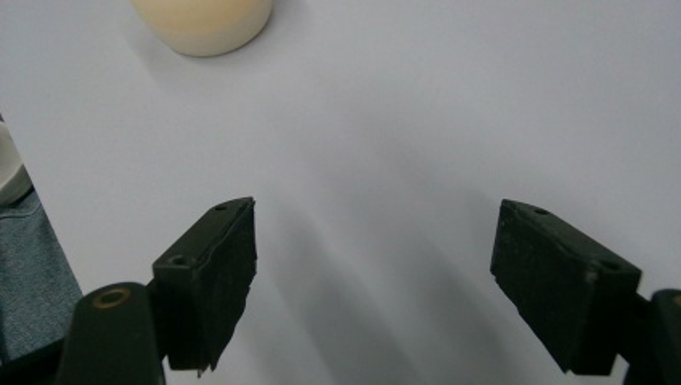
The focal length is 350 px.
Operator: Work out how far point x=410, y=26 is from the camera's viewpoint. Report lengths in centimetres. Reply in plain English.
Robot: The distance from the camera to point x=410, y=26 is 16.9cm.
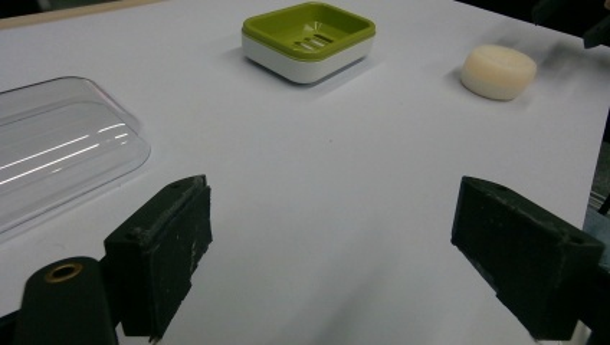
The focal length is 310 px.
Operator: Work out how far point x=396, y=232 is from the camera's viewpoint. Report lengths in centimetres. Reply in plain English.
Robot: The distance from the camera to point x=396, y=232 is 19.8cm.
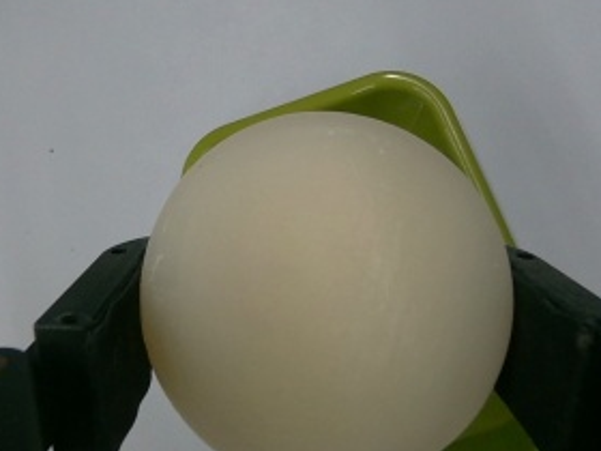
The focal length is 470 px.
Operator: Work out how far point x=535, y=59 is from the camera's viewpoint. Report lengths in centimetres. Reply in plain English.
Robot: The distance from the camera to point x=535, y=59 is 19.6cm.
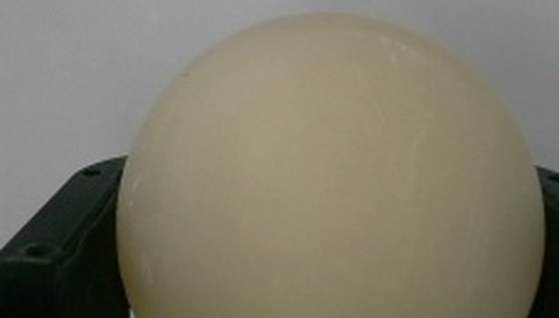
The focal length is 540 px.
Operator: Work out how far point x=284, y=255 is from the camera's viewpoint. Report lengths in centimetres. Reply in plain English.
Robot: The distance from the camera to point x=284, y=255 is 6.7cm.
